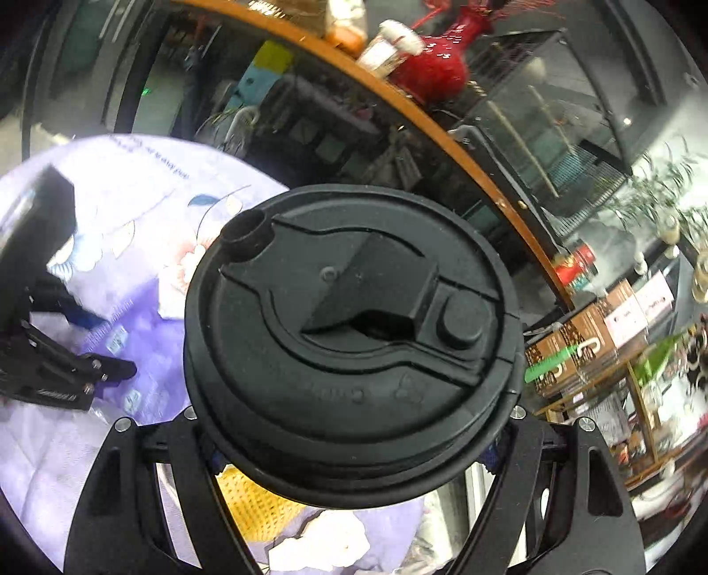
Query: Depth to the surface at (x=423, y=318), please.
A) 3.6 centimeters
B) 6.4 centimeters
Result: B) 6.4 centimeters
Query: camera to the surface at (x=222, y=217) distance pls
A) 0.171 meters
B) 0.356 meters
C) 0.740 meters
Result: B) 0.356 meters
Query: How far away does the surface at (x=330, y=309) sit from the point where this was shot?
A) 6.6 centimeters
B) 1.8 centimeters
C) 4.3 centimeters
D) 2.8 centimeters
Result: A) 6.6 centimeters
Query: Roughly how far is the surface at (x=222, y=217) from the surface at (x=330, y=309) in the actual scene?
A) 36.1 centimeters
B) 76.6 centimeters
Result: A) 36.1 centimeters
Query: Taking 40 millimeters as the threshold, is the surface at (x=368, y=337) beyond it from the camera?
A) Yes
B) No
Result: A) Yes
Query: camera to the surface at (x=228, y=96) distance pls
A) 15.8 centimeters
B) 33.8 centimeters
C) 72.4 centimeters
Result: C) 72.4 centimeters
